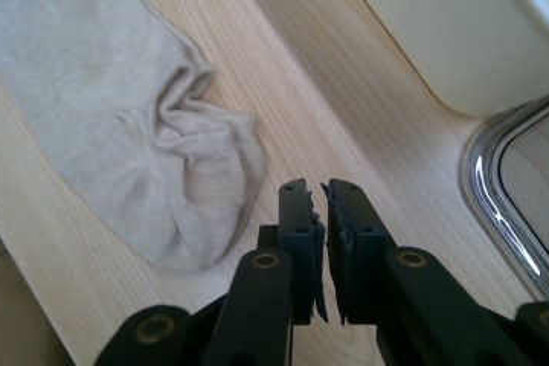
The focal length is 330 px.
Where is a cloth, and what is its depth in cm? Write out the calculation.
Pixel: (156, 154)
Endpoints: (51, 164), (195, 49)
Size in the image = √((195 - 51)² + (164 - 49)²) = 184 px
Physical size ≈ 9.2 cm
Distance = focal length × physical size / size in the image = 330 × 9.2 / 184 = 16.5 cm
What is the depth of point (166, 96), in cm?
16.4
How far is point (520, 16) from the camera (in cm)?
8.6
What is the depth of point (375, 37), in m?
0.162
